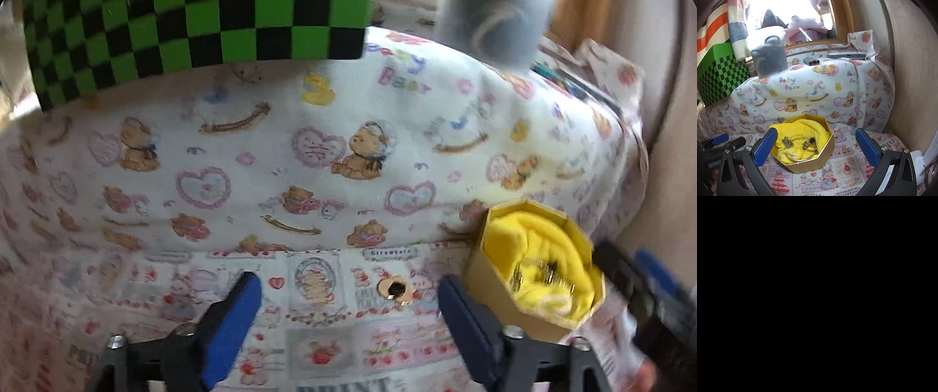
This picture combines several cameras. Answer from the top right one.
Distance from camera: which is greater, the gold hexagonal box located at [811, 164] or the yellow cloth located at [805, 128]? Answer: the yellow cloth
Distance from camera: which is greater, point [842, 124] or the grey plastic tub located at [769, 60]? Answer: point [842, 124]
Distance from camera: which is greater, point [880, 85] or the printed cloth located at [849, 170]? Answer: point [880, 85]
